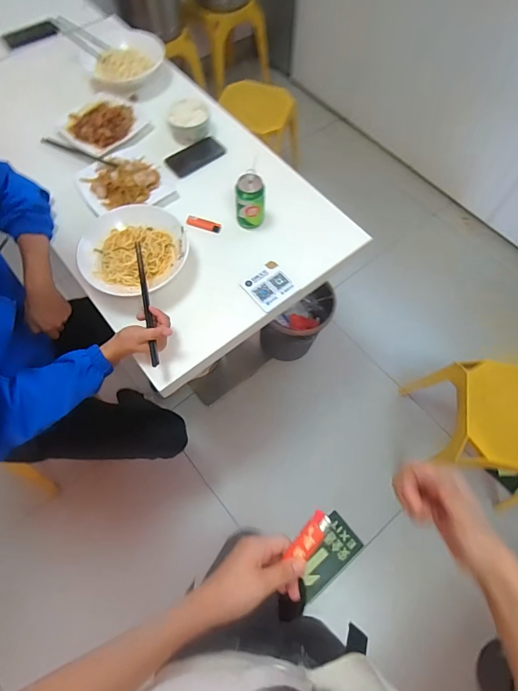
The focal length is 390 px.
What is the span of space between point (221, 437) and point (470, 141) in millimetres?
1756

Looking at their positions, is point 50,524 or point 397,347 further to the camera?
point 397,347

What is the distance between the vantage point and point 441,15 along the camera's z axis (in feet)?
5.74

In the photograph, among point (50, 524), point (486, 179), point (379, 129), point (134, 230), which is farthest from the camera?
point (379, 129)

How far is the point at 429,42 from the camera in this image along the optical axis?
1.83 m

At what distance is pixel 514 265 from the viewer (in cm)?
181.7

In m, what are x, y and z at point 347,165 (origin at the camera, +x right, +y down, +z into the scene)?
(0.526, -1.074, 2.324)

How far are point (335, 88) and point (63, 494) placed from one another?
2408mm

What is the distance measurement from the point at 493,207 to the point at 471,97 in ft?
1.66

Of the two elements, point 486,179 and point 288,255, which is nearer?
point 288,255

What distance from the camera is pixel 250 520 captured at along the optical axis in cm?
132.2

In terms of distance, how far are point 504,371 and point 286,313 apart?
0.70 metres

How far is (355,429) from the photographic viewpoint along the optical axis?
1363 millimetres

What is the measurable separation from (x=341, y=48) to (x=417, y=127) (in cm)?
60.2

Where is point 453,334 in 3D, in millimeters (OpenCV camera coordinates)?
(1020, -60, 2045)

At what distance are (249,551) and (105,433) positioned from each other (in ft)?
2.27

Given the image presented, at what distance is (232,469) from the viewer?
1397mm

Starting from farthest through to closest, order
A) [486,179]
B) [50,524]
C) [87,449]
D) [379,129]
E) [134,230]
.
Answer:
[379,129]
[486,179]
[50,524]
[87,449]
[134,230]

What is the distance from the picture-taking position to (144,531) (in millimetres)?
1373

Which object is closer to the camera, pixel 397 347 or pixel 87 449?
pixel 87 449

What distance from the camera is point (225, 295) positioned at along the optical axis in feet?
2.79

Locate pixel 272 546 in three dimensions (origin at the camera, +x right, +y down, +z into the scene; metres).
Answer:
(0.015, 0.224, 0.435)

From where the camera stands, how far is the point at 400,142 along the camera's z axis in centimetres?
208.0
